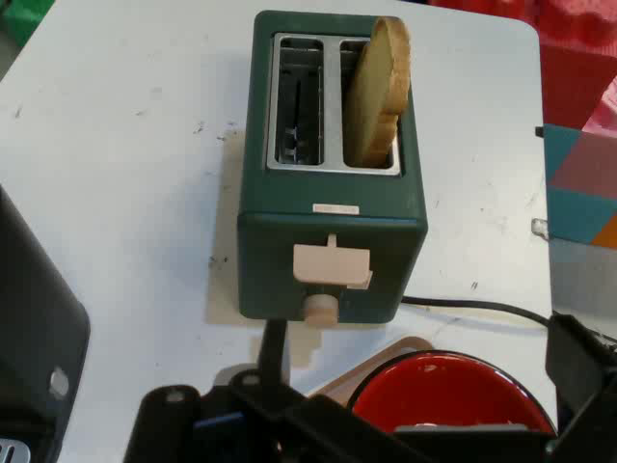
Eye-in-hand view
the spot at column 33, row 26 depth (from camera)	909 mm
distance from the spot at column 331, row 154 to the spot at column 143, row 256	237 mm
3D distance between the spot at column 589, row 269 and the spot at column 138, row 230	1126 mm
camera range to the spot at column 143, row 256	549 mm
